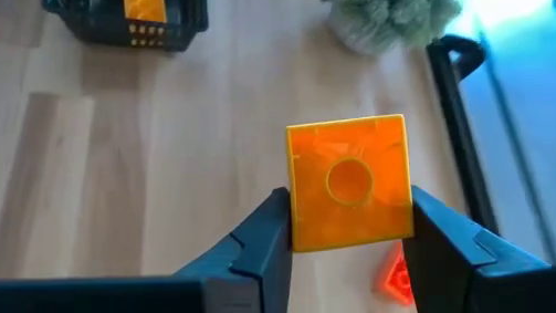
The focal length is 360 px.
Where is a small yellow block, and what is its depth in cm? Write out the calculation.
Position in the image: (348, 181)
Edge pixels: (345, 119), (353, 245)
Size in pixels = sqrt((353 - 345)^2 + (245 - 119)^2) = 126 px
Real size: about 3.1 cm
Depth = focal length * real size / size in pixels = 360 * 3.1 / 126 = 8.9 cm
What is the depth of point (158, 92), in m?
0.311
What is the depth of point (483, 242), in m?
0.070
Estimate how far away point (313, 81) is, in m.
0.382
